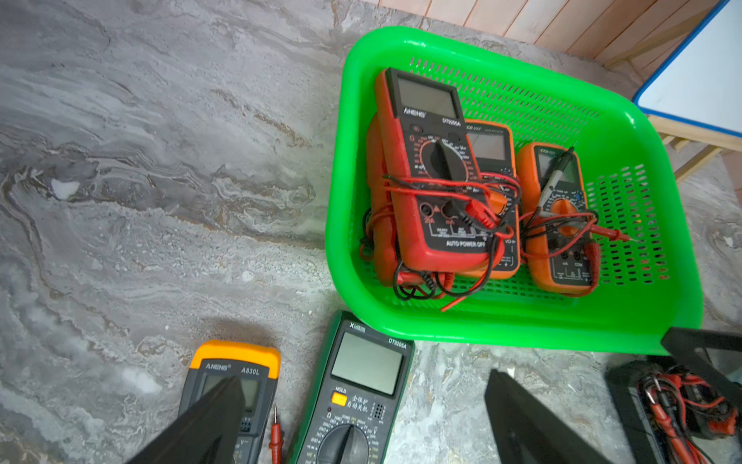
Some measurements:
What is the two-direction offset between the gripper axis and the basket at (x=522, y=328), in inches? Right by 4.8 inches, down by 2.5 inches
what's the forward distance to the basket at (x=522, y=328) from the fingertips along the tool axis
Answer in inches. 3.5 inches
